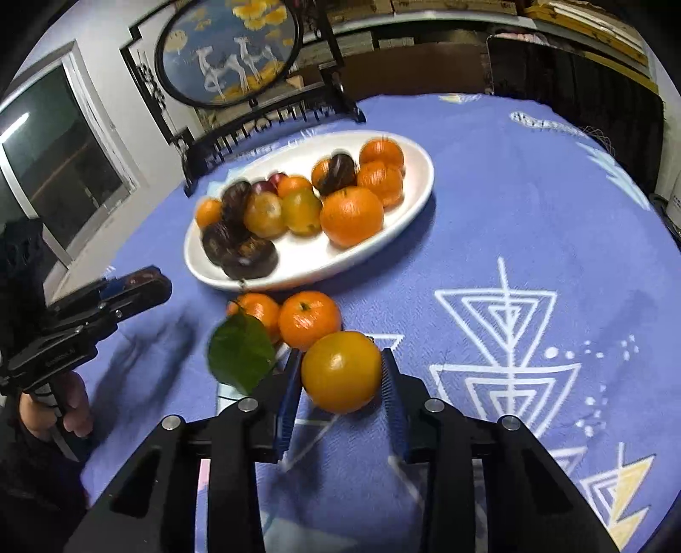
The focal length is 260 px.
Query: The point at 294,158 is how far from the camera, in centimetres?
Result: The point at 294,158 sits about 32 cm away.
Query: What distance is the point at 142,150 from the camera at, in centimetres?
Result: The camera is 94 cm from the point at 142,150.
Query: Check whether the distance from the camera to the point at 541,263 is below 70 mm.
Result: No.
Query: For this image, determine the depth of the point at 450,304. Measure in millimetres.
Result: It's roughly 154 mm from the lens.
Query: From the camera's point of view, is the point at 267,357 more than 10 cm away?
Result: Yes.
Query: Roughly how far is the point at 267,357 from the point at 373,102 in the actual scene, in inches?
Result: About 25 in apart.
